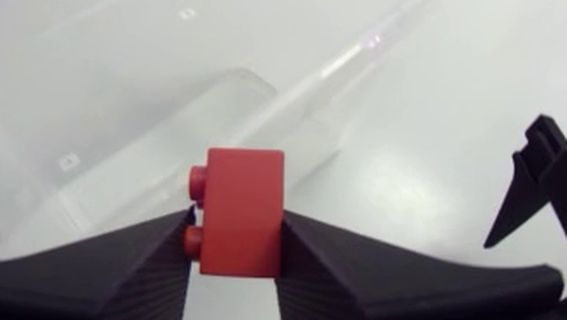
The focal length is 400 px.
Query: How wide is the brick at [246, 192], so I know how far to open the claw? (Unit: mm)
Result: 22 millimeters.
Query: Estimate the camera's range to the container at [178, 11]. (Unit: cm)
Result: 31.3 centimeters.
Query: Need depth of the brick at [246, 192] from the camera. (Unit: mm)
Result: 101 millimeters.
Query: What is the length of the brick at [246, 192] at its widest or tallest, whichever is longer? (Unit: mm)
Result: 34 millimeters.
